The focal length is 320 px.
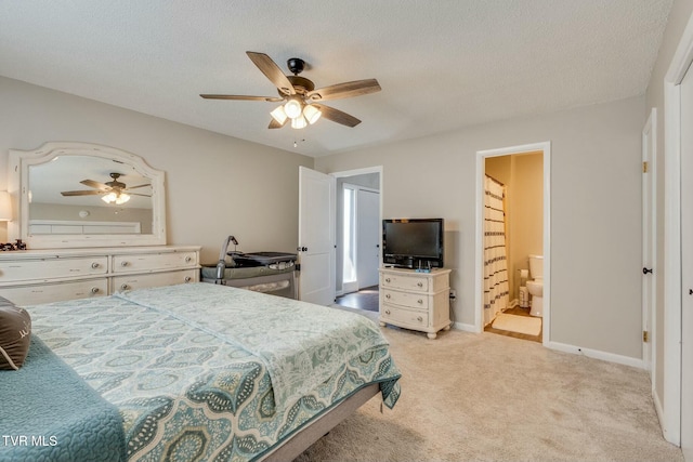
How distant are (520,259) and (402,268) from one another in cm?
253

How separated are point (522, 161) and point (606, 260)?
2.66 m

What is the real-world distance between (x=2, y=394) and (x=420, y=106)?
10.6ft

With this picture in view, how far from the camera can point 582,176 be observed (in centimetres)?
304

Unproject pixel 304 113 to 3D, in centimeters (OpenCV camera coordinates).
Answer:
(-30, -86, 233)

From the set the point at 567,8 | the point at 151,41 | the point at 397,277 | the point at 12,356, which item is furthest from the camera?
the point at 397,277

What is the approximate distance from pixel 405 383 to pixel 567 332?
5.99 feet

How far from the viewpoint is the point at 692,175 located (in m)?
1.51

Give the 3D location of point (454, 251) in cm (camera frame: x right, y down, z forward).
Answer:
(129, 25, 382)

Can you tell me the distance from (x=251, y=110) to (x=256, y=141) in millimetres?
1136

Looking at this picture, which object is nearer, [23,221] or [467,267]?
[23,221]

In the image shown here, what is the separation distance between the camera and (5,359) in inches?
40.9

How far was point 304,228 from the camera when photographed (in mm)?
4336

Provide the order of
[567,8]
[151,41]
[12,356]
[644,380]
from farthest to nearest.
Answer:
[644,380], [151,41], [567,8], [12,356]

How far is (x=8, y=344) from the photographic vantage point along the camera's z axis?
1071mm

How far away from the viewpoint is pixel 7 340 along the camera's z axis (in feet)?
3.51

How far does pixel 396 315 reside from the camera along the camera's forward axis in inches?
146

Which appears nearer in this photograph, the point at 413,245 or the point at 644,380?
the point at 644,380

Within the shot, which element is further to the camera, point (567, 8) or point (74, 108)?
point (74, 108)

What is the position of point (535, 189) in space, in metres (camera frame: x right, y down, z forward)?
(2.97, -0.65, 5.02)

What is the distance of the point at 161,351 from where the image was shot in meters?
1.24

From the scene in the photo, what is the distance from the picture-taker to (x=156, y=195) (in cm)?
342

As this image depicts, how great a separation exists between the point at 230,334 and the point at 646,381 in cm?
312
